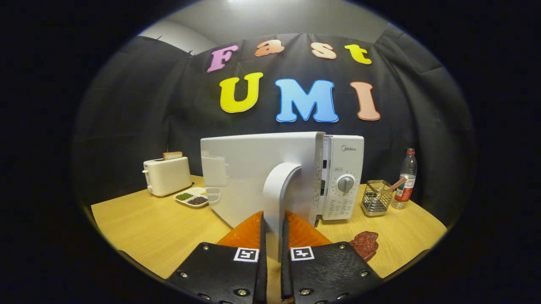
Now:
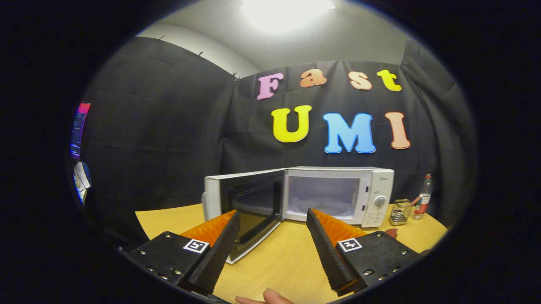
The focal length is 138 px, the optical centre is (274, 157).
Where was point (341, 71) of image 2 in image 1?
[303, 42]
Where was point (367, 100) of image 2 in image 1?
[330, 68]
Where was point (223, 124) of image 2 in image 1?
[170, 102]
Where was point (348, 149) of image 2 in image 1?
[304, 117]
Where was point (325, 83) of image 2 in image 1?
[282, 51]
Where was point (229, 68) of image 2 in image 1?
[186, 47]
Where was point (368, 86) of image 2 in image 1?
[333, 56]
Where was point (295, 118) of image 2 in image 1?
[244, 86]
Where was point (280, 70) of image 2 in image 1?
[237, 43]
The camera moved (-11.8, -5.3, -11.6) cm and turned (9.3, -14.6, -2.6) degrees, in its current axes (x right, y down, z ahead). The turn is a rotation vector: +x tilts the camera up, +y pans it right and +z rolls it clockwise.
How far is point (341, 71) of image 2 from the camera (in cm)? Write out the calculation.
Match in image 1: (303, 42)
Lens distortion: too large to triangulate
Estimated depth ≈ 84.1 cm
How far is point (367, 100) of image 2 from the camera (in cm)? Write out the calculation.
Match in image 1: (330, 68)
Lens distortion: too large to triangulate
Estimated depth ≈ 73.8 cm
